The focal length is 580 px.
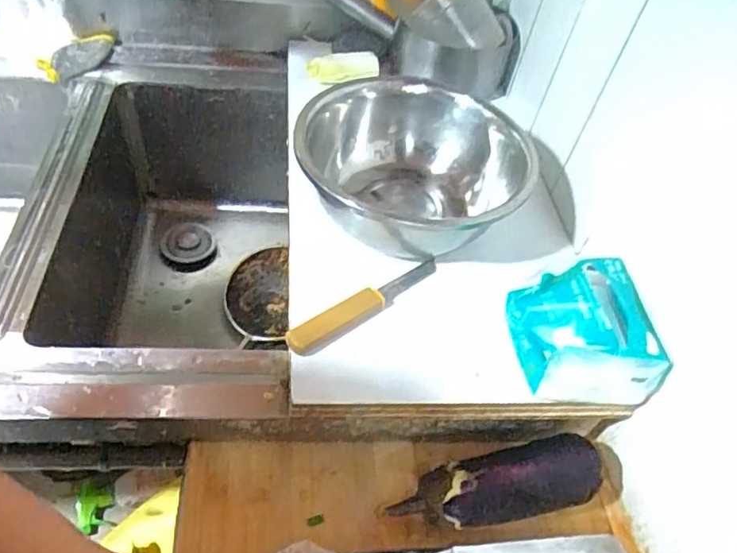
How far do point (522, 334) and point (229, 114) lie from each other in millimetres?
579

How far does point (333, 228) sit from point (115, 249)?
436 millimetres

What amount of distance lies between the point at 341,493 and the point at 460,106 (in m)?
0.410

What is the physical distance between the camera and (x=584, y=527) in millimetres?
517

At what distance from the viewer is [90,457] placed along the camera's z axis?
662mm

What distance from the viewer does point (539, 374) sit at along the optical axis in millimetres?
487

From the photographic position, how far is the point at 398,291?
55.5cm

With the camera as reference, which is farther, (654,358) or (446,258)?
(446,258)

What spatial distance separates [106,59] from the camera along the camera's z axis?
84.0 centimetres

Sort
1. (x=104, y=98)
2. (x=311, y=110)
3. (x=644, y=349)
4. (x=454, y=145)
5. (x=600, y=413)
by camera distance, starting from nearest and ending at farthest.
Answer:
1. (x=644, y=349)
2. (x=600, y=413)
3. (x=311, y=110)
4. (x=454, y=145)
5. (x=104, y=98)

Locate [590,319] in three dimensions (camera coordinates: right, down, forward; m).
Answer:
(0.179, 0.035, 0.482)

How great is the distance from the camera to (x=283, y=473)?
511mm

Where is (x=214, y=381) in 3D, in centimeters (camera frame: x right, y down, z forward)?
(-13.5, 9.2, 50.2)

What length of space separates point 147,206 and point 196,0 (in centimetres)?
32.1

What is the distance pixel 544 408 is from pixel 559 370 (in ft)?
0.144

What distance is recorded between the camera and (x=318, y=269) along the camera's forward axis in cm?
68.5

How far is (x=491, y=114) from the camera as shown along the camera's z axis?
605mm

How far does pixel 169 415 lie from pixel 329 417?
13.3 cm

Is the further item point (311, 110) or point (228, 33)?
point (228, 33)

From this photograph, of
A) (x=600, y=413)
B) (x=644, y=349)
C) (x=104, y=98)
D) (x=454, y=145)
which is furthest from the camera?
(x=104, y=98)

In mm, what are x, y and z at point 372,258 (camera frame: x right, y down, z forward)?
(4, -21, 685)

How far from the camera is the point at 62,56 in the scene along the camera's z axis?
2.658 feet

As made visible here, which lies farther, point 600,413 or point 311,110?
point 311,110
